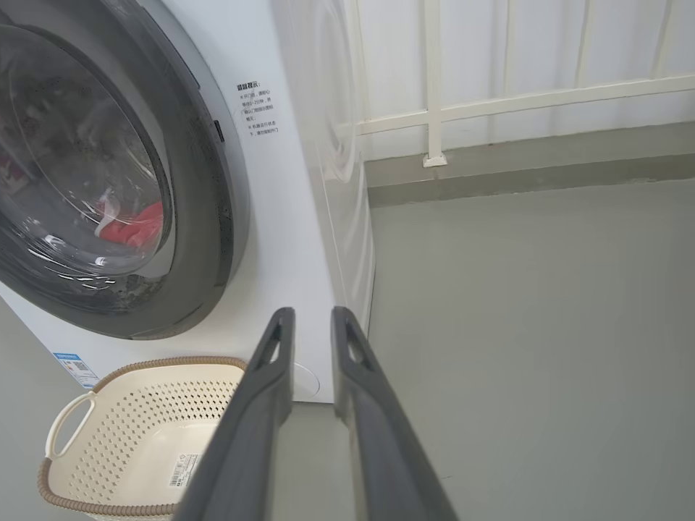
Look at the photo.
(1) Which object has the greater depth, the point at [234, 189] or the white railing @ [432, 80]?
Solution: The white railing @ [432, 80].
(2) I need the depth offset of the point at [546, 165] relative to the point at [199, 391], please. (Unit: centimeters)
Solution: 41.5cm.
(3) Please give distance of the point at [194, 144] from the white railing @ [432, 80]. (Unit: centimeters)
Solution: 80.5cm.
